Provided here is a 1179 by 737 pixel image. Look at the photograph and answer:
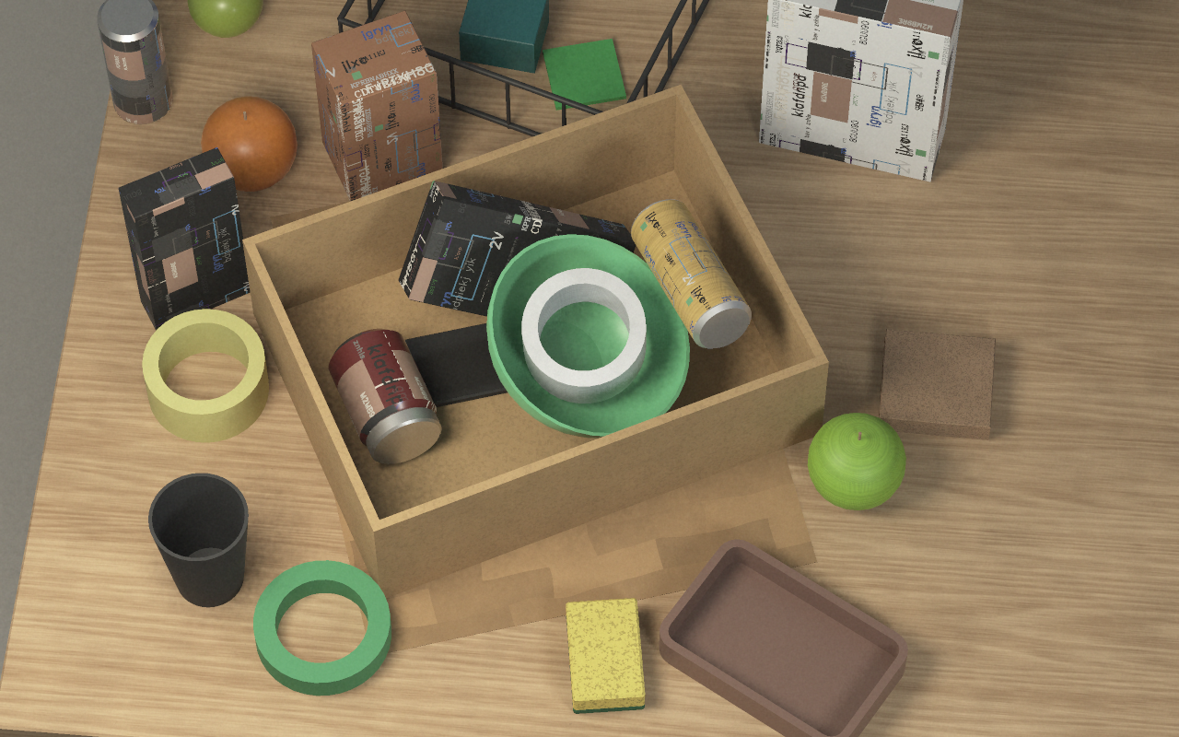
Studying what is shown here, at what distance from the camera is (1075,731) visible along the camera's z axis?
3079mm

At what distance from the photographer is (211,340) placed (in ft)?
10.651

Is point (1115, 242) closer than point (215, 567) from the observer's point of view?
No

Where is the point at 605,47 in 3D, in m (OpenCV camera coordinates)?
(0.014, -0.288, 3.418)

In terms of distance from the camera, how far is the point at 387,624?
10.181 feet

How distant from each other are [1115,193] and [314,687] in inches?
33.08

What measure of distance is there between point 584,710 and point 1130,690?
1.459 ft

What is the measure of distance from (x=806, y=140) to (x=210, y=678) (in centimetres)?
71.6

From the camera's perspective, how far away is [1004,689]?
3.099 metres

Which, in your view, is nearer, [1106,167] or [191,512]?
[191,512]

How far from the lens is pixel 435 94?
325.1 centimetres

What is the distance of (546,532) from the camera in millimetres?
3163

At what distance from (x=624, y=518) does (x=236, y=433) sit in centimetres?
33.8

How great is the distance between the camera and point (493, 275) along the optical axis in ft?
10.448

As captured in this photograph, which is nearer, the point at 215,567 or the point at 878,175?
the point at 215,567

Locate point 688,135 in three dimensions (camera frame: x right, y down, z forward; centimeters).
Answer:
(8.5, -19.9, 326.1)

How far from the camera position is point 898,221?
3329 millimetres
